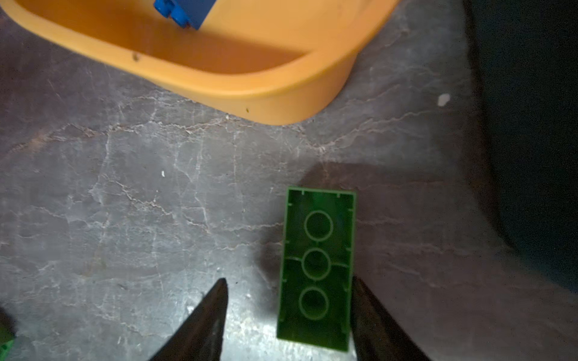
### From the camera's viewpoint, is the long green brick at [315, 265] closer in than point [94, 276]? (yes/no)
Yes.

### How much extra depth does the table at [125, 203] have over point [258, 330] in cm?
2.0

### Which of the two, point [139, 152] or the yellow tub at [250, 93], is further from the camera?
point [139, 152]

### 20 centimeters: is point [498, 295] farther than that from the camera? (yes/no)
No.

### Measure how much further back point [109, 184] is relative to point [482, 236]. Measure in cm.
3.5

